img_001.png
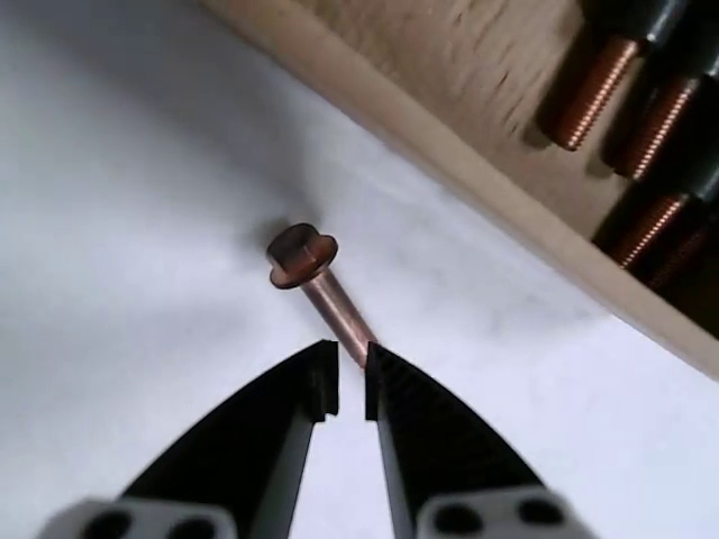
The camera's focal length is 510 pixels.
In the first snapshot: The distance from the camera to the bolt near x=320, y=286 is 15 cm.
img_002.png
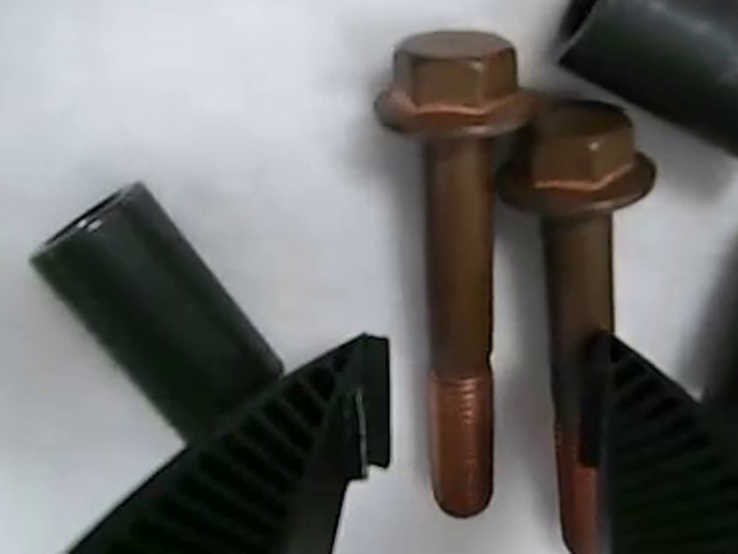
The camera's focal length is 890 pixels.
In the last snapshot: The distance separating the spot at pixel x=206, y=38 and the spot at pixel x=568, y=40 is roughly 5 cm.
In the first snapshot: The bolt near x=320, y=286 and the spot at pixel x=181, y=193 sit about 5 cm from each other.
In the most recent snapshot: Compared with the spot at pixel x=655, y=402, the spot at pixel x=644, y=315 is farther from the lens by 2 cm.
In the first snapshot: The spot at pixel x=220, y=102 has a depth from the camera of 13 cm.
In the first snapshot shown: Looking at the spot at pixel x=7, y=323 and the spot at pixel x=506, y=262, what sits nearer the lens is the spot at pixel x=7, y=323.
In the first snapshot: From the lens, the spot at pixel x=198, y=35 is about 13 cm away.
